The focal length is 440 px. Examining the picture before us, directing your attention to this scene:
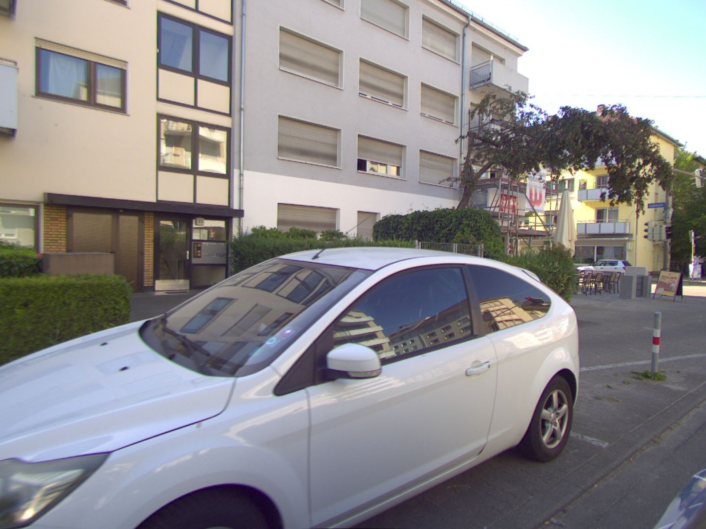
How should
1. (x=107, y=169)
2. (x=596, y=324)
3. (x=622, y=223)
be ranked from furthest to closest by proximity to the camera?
(x=622, y=223)
(x=107, y=169)
(x=596, y=324)

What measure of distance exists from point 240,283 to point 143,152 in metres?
10.7

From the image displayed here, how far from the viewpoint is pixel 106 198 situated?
34.9 feet

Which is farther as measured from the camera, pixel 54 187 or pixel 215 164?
pixel 215 164

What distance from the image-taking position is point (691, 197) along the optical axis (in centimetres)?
4626

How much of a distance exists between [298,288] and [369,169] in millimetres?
15420

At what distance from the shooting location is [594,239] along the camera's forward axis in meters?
38.1

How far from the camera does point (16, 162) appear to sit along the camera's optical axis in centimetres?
1030

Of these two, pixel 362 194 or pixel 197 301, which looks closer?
pixel 197 301

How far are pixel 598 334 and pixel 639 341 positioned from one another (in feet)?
2.13

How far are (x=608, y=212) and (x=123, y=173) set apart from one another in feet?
125

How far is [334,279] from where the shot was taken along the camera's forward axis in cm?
238

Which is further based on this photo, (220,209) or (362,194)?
(362,194)

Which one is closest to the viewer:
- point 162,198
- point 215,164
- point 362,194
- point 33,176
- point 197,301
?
point 197,301

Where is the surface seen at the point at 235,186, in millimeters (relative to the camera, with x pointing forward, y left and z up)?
(13540, 3635, 2330)

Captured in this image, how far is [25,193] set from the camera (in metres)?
10.4

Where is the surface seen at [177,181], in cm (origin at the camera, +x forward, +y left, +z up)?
(1267, 508, 230)

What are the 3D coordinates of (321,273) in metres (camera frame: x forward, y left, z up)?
(2.53, 0.18, -0.05)

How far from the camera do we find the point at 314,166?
15.4 m

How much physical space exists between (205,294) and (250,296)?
1.32 feet

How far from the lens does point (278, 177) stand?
47.5 ft

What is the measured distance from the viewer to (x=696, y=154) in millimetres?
44086

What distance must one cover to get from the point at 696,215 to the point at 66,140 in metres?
44.4
